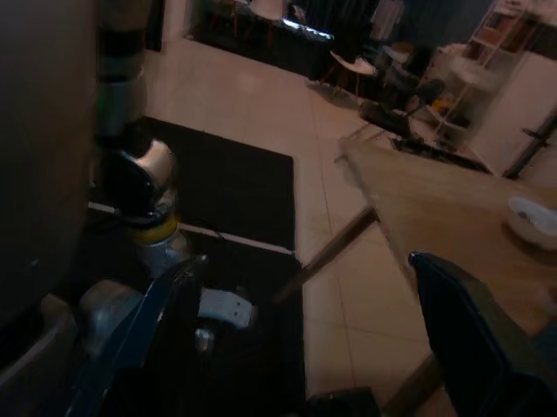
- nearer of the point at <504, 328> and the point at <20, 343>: the point at <504, 328>
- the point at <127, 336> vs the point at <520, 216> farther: the point at <520, 216>
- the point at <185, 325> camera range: 3.5 inches
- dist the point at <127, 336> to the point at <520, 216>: 35.4 inches
